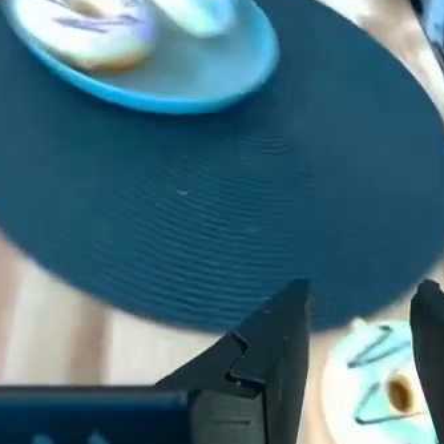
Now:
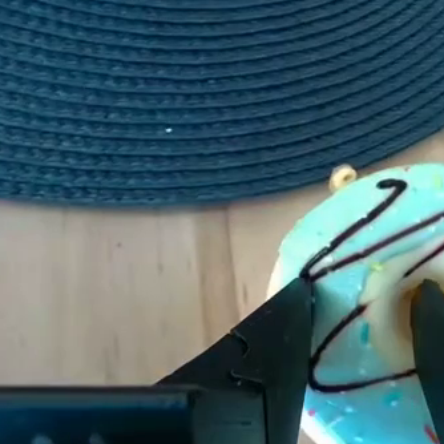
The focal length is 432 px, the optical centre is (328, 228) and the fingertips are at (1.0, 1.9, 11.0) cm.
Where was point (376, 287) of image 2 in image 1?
[382, 376]
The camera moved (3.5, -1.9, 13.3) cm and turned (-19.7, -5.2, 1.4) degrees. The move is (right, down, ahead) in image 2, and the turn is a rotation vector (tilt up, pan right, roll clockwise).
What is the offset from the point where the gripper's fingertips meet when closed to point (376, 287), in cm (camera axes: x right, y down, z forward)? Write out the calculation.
Match in image 1: (382, 376)
Lens distortion: small
With the camera's turn undone = (382, 376) rotated by (19.7, 5.2, -1.4) degrees = (420, 221)
Disparity in y = 221 - 287 = -66 px
Pixels from centre = 221 - 228 = -7 px
Depth = (focal length × move down - pixels from centre × move ahead) / disparity = (432 × (-1.9) - (-7) × 13.3) / (-66) = (-820.8 - (-93.1)) / (-66) = -727.7 / (-66) = 11.0 cm
Right of the camera = (x - centre x) × depth / focal length = (376 - 328) × 11.0 / 432 = 1.2 cm
Down from the camera = (y - centre y) × depth / focal length = (287 - 228) × 11.0 / 432 = 1.5 cm
From the fingertips = (right, down, depth) - fingertips = (1.2, 1.5, 11.0) - (1.0, 1.9, 11.0) = (0.2, -0.4, 0.0) cm
Between the fingers? yes
